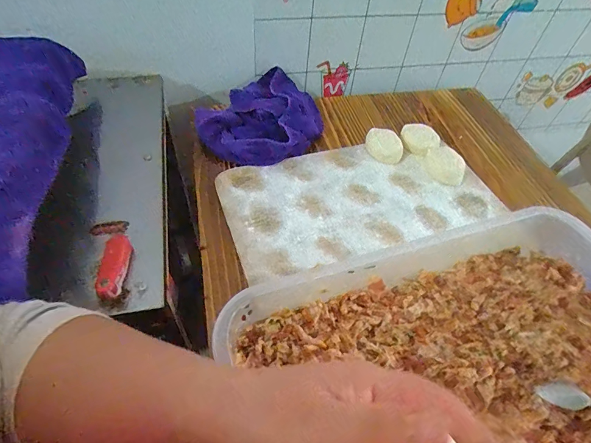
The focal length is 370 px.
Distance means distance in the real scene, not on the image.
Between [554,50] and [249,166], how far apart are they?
0.748m

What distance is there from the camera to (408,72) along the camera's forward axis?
0.775m

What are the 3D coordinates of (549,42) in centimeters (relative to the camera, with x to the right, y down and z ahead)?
(54.9, -38.7, 79.4)

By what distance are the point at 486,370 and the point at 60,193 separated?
0.623 metres

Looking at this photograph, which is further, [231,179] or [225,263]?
[231,179]

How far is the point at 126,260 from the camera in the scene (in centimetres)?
37.4

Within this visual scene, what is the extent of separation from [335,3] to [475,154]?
0.359 meters

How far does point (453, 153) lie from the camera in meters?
0.592

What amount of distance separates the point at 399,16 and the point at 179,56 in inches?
17.16

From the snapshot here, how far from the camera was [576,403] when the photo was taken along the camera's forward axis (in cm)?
30.5

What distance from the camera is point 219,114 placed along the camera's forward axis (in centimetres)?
60.4

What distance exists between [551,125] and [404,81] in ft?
1.714

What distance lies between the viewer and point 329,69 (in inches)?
28.86

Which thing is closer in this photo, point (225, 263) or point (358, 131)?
point (225, 263)

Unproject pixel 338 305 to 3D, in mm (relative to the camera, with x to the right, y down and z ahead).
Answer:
(41, 79, 347)

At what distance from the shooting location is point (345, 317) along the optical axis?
34.2 cm

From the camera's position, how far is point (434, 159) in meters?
0.589

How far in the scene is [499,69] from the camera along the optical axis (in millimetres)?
818

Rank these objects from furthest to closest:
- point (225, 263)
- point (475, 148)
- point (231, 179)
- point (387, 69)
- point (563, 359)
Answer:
point (387, 69) > point (475, 148) > point (231, 179) > point (225, 263) > point (563, 359)

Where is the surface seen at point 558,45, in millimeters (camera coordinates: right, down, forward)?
(576, -387, 804)

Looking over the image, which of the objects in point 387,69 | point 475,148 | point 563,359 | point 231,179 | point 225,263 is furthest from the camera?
point 387,69

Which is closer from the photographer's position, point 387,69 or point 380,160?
point 380,160

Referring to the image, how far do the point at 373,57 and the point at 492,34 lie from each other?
250 mm
